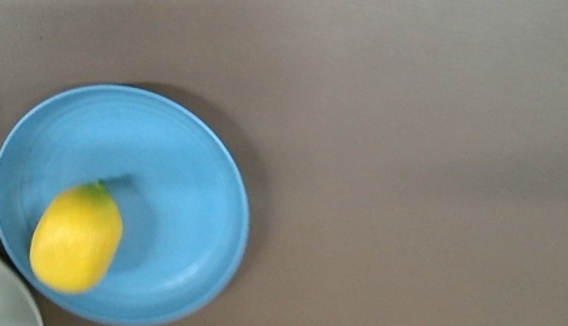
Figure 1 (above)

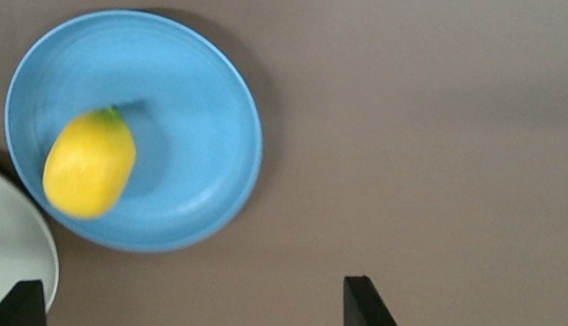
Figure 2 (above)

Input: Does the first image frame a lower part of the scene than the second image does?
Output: no
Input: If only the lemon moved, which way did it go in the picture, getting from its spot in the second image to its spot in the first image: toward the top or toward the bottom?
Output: toward the bottom
